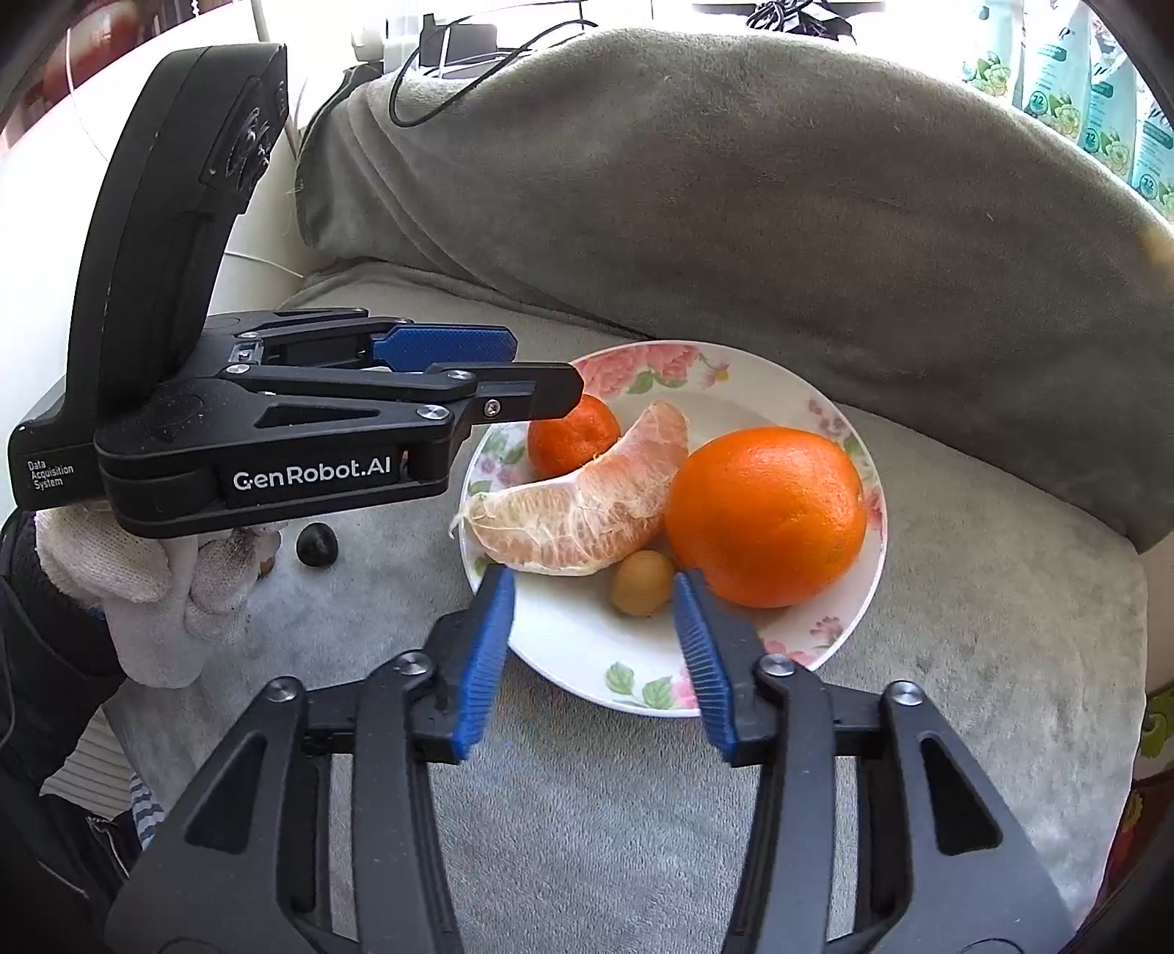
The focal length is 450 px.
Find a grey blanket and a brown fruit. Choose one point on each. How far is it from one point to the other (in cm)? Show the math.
Grey blanket: pixel (954, 588), depth: about 15.7 cm
Brown fruit: pixel (643, 581), depth: about 16.1 cm
Offset in the image plane: about 15.4 cm
Depth offset = 16.1 - 15.7 = 0.4 cm
Distance = sqrt(offset in the image plane^2 + depth offset^2) = sqrt(15.4^2 + 0.4^2) = 15.4 cm
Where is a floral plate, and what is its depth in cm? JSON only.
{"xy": [740, 370], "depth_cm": 21.8}
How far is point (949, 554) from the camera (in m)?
0.168
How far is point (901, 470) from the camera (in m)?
0.203
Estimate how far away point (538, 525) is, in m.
0.161
